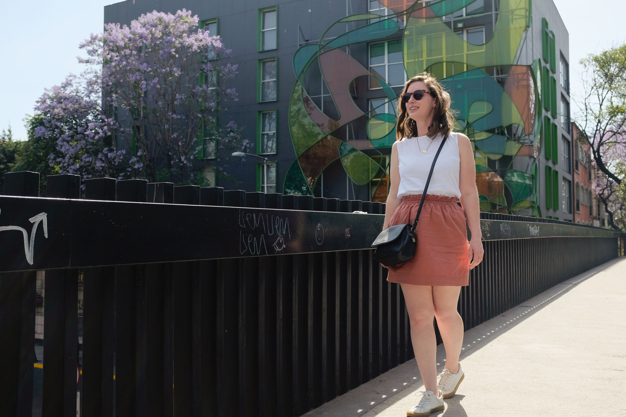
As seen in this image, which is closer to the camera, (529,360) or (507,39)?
(529,360)

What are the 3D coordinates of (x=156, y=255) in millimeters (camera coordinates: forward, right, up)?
(2137, -623, -188)

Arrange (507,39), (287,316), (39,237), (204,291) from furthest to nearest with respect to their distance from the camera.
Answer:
(507,39), (287,316), (204,291), (39,237)

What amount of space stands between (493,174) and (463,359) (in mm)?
21996

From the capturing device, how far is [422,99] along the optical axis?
329 cm

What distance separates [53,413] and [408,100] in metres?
2.50

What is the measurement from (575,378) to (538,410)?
3.07 feet

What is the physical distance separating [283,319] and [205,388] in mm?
732

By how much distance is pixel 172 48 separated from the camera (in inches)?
1064

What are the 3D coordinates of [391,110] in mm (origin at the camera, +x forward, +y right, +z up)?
(27062, 3965, 4919)

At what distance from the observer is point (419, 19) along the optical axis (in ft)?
85.6

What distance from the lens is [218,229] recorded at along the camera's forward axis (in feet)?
8.00

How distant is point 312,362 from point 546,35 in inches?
1265

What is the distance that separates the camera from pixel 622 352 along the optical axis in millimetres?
4848

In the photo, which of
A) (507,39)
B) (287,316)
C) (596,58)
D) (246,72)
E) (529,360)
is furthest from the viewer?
(596,58)

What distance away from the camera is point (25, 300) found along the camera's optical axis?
183 centimetres

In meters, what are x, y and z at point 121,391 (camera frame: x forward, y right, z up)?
(2.21, -0.78, -0.75)

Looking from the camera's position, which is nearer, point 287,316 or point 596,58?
point 287,316

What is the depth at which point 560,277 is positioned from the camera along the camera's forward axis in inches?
471

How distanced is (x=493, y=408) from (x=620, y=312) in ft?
16.9

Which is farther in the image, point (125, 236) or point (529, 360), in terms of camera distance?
point (529, 360)

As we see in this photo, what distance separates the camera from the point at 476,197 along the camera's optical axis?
3311mm

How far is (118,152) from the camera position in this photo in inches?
1082
